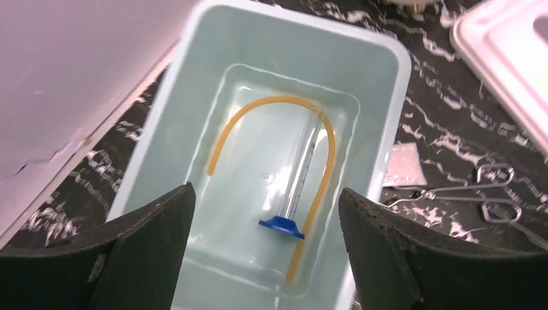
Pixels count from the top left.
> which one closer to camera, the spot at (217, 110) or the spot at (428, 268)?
The spot at (428, 268)
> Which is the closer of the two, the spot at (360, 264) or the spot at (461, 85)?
The spot at (360, 264)
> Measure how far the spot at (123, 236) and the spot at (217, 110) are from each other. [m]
0.301 metres
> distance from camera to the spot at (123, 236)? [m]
0.081 metres
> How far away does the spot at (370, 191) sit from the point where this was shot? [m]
0.231 metres
